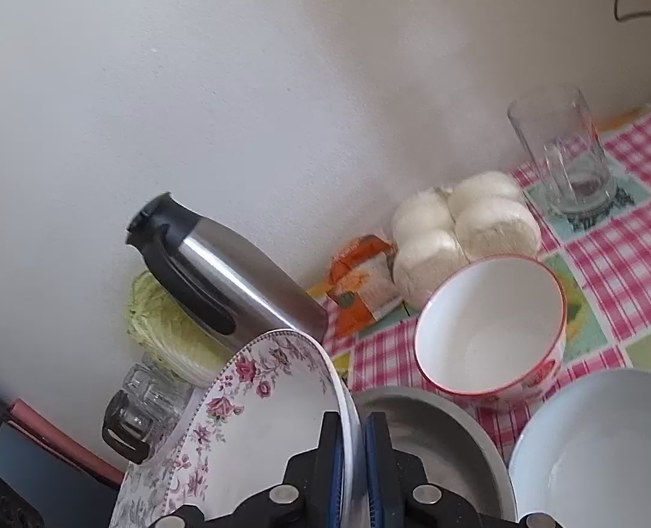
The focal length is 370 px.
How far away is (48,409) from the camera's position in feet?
3.525

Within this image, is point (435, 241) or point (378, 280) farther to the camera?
point (378, 280)

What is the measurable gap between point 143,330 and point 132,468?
386mm

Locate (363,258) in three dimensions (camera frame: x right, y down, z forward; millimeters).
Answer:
(47, -7, 465)

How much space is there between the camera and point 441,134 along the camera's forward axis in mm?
468

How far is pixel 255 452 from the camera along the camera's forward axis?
193mm

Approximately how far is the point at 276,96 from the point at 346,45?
114mm

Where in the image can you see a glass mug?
(564,155)

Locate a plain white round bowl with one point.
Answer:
(612, 473)

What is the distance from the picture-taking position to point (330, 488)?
7.6cm

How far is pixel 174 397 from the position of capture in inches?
23.10

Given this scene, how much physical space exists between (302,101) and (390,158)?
0.143 metres

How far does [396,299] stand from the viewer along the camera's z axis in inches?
15.08

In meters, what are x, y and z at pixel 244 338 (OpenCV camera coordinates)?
(-0.100, 0.089, 0.435)

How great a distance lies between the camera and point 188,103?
0.469m

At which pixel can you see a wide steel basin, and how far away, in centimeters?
(438, 443), 20.1 centimeters

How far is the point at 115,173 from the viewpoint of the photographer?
537 mm

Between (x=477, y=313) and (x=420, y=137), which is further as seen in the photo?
(x=420, y=137)

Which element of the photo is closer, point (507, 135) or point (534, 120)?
point (534, 120)

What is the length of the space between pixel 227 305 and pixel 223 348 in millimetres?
143

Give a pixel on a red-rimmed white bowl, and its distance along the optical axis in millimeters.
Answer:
(492,323), 278 millimeters
